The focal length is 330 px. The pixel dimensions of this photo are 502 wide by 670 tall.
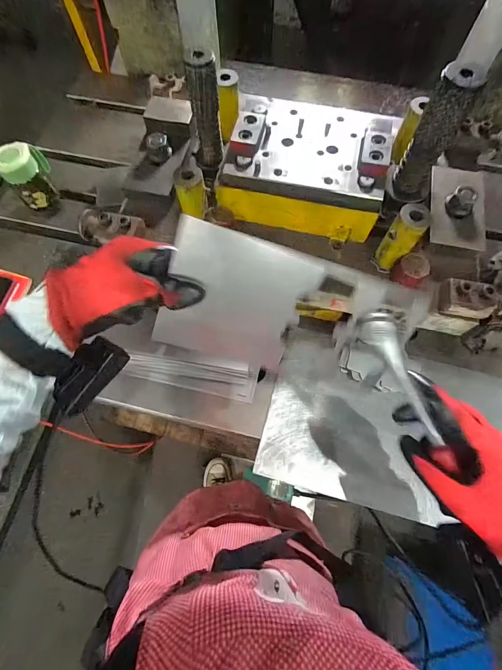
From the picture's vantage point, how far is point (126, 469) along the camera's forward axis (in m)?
1.52

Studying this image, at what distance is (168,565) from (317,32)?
7.687ft

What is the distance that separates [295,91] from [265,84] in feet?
0.36

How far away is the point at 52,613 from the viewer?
4.145ft

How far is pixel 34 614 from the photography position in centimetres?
120.9

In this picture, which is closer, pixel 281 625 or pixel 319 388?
pixel 281 625

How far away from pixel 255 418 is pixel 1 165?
632 mm

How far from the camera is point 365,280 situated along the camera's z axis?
12.05 inches

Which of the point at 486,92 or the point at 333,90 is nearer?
the point at 486,92

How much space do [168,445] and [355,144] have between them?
1.17 m

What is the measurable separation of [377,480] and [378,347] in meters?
0.34

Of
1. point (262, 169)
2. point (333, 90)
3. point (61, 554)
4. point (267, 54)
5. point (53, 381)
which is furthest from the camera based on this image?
point (267, 54)

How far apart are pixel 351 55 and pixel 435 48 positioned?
40.6 cm

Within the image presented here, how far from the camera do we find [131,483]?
1524mm

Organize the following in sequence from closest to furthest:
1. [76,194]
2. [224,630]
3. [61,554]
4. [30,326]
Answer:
[224,630] → [30,326] → [76,194] → [61,554]

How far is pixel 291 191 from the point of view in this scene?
0.45 meters

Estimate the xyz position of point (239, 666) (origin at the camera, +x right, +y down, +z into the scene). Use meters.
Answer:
(-0.006, 0.179, 0.177)

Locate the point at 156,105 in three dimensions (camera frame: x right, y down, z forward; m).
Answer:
(-0.163, -0.396, 0.565)

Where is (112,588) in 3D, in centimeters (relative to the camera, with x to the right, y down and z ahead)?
(-17.9, 32.7, 42.2)

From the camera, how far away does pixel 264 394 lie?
1.821ft

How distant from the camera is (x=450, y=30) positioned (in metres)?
1.42

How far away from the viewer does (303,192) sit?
1.483ft

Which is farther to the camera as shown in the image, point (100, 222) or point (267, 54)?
point (267, 54)
